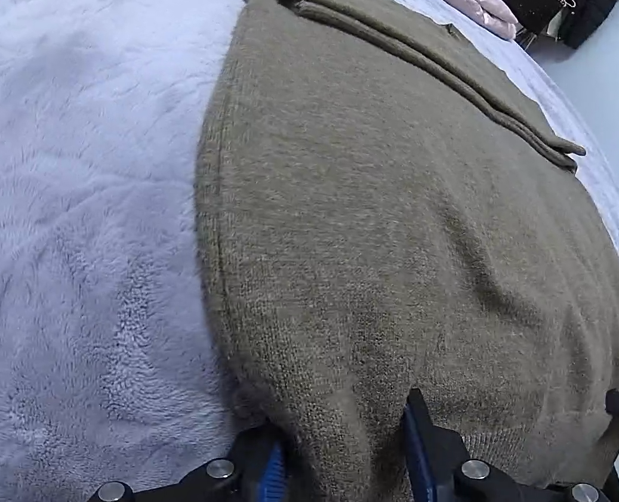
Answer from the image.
Give the depth of the surface at column 279, row 497 relative to the camera. Round it. Answer in a sentence. -> It's 7cm away.
Give the depth of the surface at column 527, row 152 relative to the camera. Round it. Answer in a sentence. -> It's 30cm away.
Give the depth of the surface at column 527, row 417 relative to the camera. Round it. Answer in a sentence. -> It's 13cm away.
Give the depth of the surface at column 411, row 293 relative to the camera. Round it. Answer in a sentence. -> It's 12cm away.
Give the depth of the surface at column 320, row 350 relative to the camera. Round it. Answer in a sentence. -> It's 10cm away.
